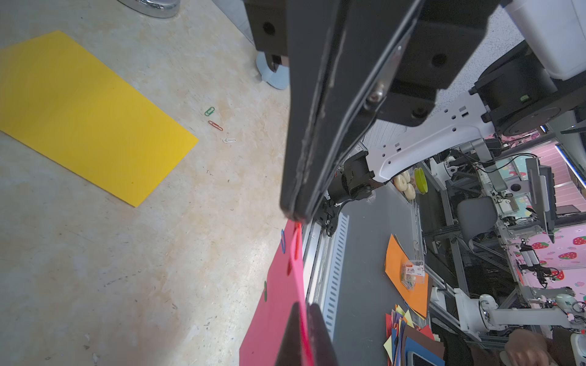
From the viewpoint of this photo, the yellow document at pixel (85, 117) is 10.5 inches away.
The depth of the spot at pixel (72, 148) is 9.9 inches.
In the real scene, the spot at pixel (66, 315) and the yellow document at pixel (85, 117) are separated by 8.7 inches, point to point.
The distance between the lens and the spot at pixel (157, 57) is 14.2 inches.
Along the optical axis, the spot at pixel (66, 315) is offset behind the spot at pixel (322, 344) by 5.5 inches.
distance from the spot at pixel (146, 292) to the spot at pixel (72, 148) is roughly 7.4 inches
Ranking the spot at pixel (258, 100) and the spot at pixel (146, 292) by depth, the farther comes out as the spot at pixel (258, 100).
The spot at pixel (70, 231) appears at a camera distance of 9.0 inches.
